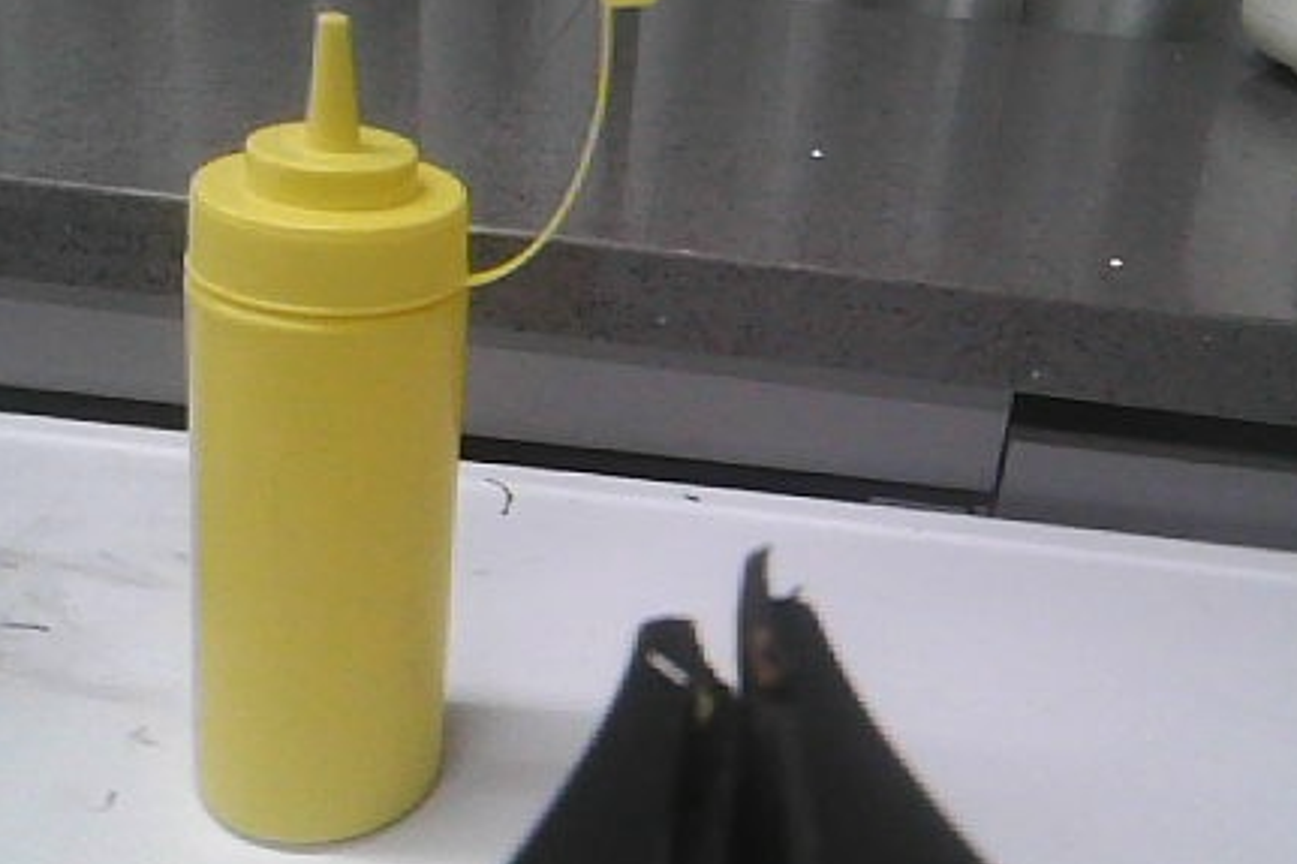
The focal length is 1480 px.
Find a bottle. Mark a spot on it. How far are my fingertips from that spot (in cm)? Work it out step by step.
Where the fingertips would meet: at (742, 727), depth ≈ 11.7 cm
Bottle: at (329, 233), depth ≈ 30.9 cm
Ahead = object depth - fingertip depth = 30.9 - 11.7 = 19.2 cm
Right of the fingertips ≈ -8.1 cm
Down from the fingertips ≈ -5.0 cm
Distance = √(ahead² + right² + down²) = √(19.2² + (-8.1)² + (-5.0)²) = 21.4 cm
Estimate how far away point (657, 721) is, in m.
0.093
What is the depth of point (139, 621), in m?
0.448
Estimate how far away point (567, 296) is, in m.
0.535
